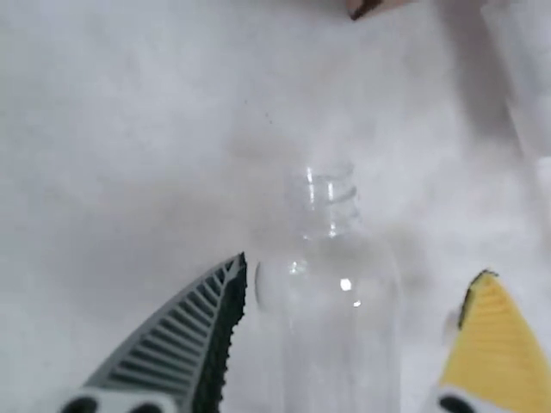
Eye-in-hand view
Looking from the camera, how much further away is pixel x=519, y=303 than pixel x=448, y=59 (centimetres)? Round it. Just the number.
2

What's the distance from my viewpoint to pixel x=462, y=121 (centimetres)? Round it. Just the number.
12

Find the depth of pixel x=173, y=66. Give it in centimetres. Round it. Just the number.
12

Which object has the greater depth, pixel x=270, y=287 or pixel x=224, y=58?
pixel x=270, y=287

